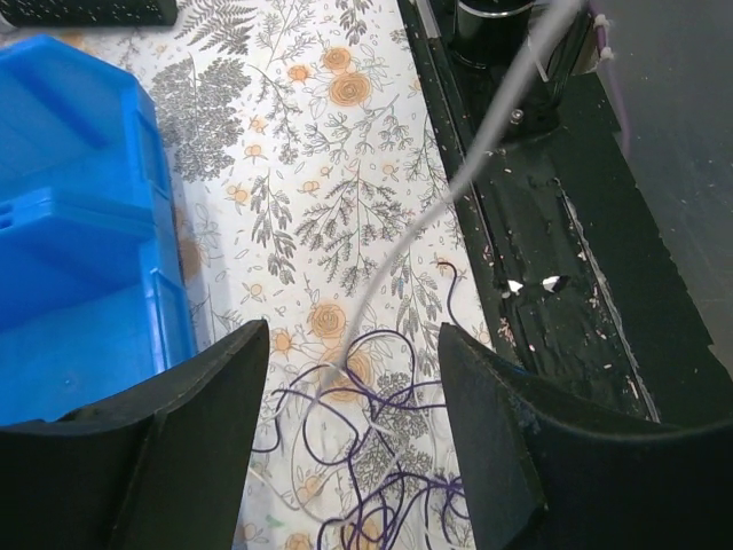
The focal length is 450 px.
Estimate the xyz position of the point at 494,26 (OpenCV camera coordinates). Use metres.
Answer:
(0.110, -0.202, 0.356)

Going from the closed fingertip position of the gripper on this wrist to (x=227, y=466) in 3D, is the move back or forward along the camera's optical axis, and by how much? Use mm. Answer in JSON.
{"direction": "back", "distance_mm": 48}

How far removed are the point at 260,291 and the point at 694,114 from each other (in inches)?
14.98

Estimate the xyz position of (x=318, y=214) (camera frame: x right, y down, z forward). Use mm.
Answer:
(-32, -53, 374)

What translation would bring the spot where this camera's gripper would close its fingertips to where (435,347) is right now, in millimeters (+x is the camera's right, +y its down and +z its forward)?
(58, 31, 174)

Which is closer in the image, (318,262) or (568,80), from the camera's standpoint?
(318,262)

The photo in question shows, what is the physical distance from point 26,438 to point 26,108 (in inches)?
17.01

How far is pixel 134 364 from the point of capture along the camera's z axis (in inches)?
13.60

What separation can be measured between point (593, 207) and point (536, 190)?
1.75 inches

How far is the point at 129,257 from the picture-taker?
1.090 ft

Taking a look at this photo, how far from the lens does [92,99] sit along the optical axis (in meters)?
0.375

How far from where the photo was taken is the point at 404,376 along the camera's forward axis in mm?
319

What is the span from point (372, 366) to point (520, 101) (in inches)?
10.10

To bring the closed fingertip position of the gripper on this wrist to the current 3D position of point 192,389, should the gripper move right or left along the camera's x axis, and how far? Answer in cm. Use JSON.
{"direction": "left", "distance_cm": 3.1}

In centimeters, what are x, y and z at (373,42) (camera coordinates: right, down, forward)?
(1.6, -22.9, 43.3)

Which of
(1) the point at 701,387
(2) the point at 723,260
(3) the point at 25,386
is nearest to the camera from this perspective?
(1) the point at 701,387

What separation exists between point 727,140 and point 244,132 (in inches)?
15.86

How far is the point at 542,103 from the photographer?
1.233 ft

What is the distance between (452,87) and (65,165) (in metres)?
0.371

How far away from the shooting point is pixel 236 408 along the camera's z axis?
4.23 inches

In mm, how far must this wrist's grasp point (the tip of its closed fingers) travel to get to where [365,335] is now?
184

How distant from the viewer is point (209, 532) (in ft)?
0.294

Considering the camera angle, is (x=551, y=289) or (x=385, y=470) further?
(x=551, y=289)

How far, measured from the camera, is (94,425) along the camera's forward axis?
0.062m

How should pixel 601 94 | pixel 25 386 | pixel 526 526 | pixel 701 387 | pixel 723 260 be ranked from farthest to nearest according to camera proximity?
pixel 601 94 → pixel 25 386 → pixel 723 260 → pixel 701 387 → pixel 526 526

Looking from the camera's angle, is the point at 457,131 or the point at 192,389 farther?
the point at 457,131

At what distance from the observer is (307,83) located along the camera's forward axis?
426mm
